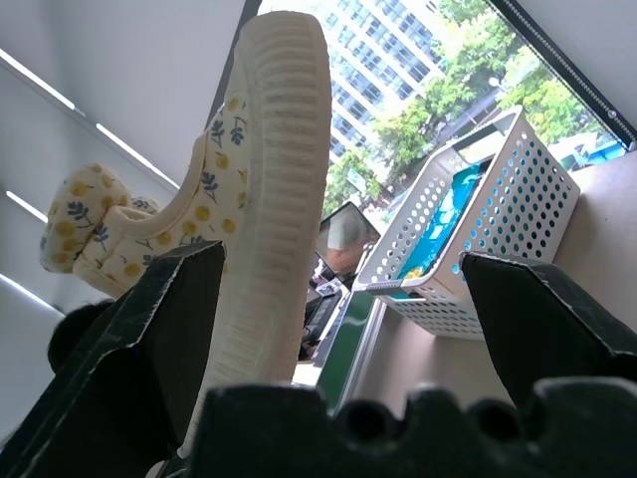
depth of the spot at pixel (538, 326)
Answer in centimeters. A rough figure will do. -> 7cm
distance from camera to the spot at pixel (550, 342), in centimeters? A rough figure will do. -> 7cm
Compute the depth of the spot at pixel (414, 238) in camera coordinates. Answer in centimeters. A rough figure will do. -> 60cm
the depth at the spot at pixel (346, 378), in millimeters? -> 578mm
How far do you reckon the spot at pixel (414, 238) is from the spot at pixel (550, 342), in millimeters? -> 545mm
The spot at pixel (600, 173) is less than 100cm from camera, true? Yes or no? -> Yes
